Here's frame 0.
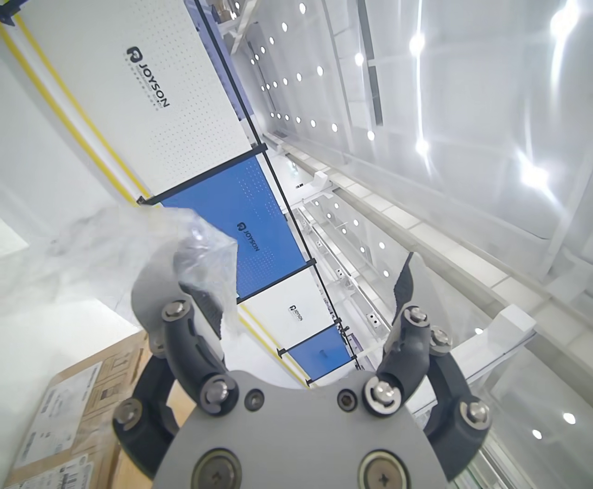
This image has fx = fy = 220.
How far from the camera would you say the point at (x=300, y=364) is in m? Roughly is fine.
3.8
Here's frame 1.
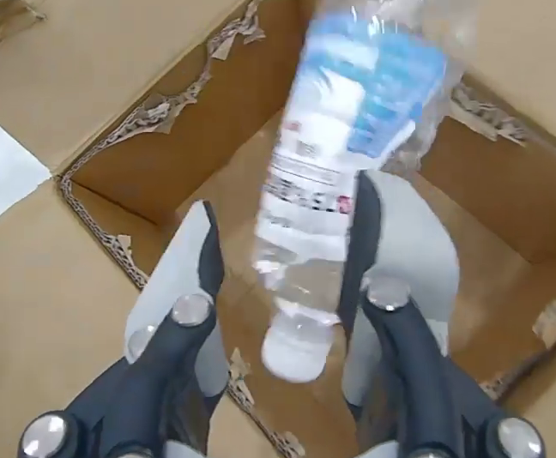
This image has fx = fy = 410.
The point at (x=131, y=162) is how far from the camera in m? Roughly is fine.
0.3
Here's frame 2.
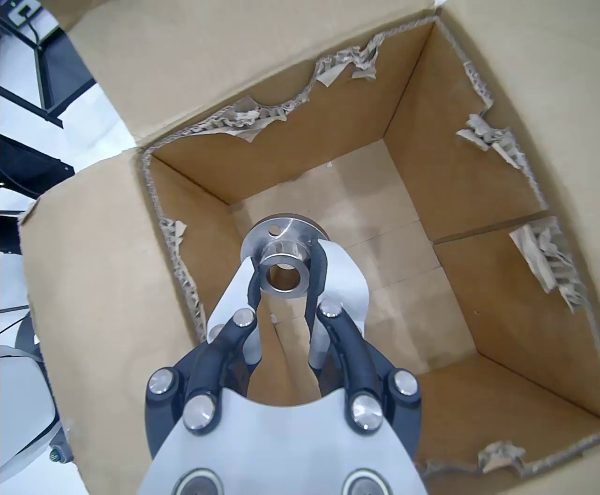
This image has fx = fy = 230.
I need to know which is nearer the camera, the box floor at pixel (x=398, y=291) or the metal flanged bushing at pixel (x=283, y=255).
metal flanged bushing
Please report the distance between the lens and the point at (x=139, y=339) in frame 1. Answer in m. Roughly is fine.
0.1
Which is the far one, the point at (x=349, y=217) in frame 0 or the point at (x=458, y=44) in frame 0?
point at (x=349, y=217) in frame 0
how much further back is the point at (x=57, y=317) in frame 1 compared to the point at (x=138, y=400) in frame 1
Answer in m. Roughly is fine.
0.2
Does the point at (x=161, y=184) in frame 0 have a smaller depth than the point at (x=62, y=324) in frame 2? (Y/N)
N
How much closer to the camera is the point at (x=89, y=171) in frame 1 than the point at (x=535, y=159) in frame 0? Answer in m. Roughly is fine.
3.9
